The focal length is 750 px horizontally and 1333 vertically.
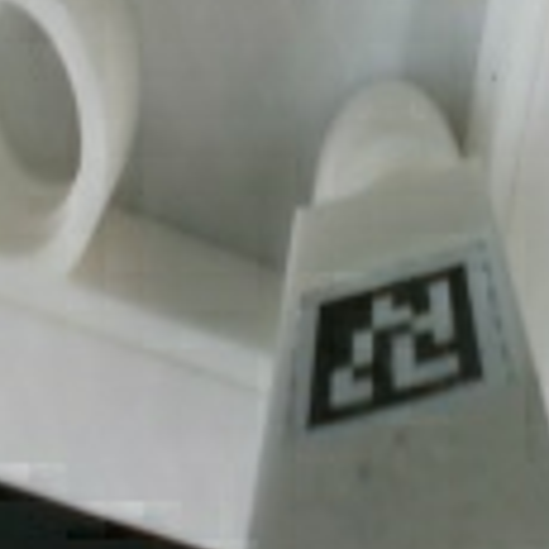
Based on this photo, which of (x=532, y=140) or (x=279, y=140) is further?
(x=279, y=140)

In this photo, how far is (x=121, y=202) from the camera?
0.527ft

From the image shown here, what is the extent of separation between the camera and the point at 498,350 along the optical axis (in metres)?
0.084

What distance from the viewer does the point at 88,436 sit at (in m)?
0.143

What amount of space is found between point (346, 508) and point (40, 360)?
83 millimetres

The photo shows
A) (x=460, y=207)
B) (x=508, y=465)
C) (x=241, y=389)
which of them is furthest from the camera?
(x=241, y=389)

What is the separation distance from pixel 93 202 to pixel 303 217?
0.038 metres

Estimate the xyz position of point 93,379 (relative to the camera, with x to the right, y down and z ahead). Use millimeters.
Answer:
(-32, 11, 141)

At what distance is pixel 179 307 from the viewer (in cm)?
14.1

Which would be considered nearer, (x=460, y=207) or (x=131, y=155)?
(x=460, y=207)

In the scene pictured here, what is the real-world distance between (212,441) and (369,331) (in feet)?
0.183

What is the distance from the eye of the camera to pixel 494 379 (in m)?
0.081

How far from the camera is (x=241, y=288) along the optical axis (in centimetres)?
15.2

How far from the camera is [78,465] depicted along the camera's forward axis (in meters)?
0.144

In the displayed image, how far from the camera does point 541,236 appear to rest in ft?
0.424

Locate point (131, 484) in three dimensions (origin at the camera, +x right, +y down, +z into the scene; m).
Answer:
(-0.026, 0.022, 0.144)

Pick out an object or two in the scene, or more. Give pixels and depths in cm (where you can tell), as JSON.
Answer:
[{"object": "round ring", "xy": [31, 97]}, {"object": "tagged leg", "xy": [412, 455], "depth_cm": 7.6}]
